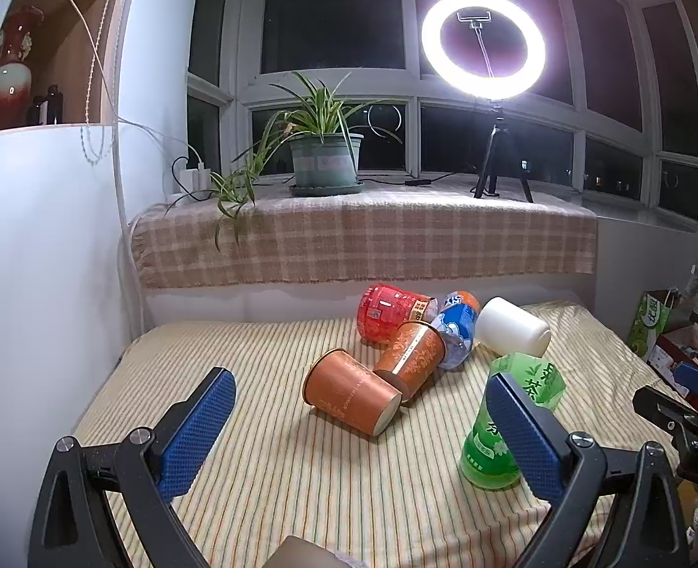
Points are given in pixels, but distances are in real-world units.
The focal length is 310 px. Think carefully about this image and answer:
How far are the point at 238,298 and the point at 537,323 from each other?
0.480 m

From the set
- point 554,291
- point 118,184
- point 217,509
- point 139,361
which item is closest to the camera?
point 217,509

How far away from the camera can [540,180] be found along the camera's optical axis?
46.99 inches

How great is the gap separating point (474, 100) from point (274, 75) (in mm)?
815

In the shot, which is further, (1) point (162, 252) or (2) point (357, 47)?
(2) point (357, 47)

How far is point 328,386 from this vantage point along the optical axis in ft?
0.937

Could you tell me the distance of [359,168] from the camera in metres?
1.196

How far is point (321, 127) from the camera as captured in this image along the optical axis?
0.507 m

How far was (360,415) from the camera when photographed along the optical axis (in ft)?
0.878

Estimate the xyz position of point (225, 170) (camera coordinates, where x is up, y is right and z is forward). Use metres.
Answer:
(0.444, -0.488, 1.078)

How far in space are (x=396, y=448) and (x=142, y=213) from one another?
583mm

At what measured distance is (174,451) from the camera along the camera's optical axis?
0.062 metres

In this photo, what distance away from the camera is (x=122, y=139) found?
413 mm

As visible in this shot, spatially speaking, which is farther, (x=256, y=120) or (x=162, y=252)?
(x=256, y=120)

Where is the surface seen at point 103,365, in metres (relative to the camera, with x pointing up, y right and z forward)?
(-0.138, -0.423, 0.386)

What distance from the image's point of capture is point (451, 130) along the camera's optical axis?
110.7 centimetres

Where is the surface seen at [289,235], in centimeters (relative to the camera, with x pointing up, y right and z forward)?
(7.7, -9.5, 47.9)

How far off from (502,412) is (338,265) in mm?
425

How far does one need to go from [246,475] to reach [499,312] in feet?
1.194

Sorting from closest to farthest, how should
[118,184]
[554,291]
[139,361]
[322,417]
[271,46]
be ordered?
1. [322,417]
2. [139,361]
3. [118,184]
4. [554,291]
5. [271,46]

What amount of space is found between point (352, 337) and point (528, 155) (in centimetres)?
126.7

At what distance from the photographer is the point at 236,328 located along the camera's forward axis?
494 mm
